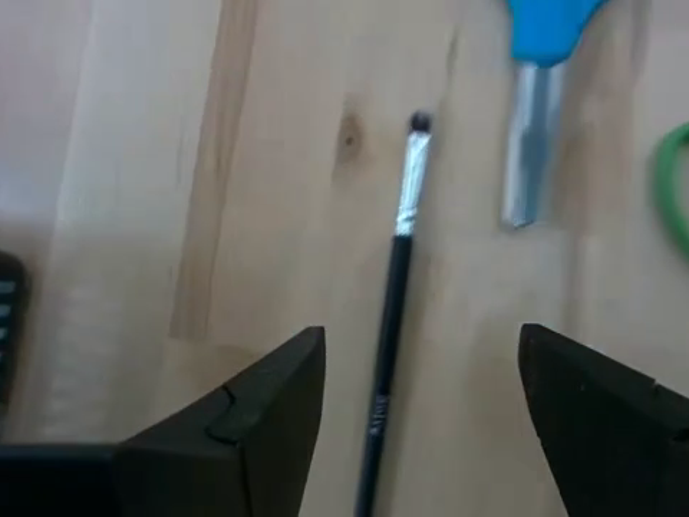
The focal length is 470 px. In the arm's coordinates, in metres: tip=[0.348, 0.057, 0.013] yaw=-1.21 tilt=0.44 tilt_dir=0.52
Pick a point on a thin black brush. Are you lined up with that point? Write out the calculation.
Thin black brush: at (404, 244)
Spot straight below the gripper: (421, 336)
Gap right in the image ≈ -0.005 m
Gap up in the image ≈ 0.026 m
Image right, in the arm's axes = (cos(yaw), sin(yaw)) = (cos(-1.21), sin(-1.21)) = (0.353, -0.936)
Image up, in the arm's axes = (-sin(yaw), cos(yaw)) = (0.936, 0.353)
Move = gap right * image right + gap up * image up = -0.005 * (0.353, -0.936) + 0.026 * (0.936, 0.353) = (0.023, 0.014) m
Target = tip + move = (0.348, 0.057) + (0.023, 0.014) = (0.371, 0.071) m
Length of the move = sqrt(0.023^2 + 0.014^2) = 0.027 m
Lined up (within 0.02 m)? 0.027 >= 0.02, so no
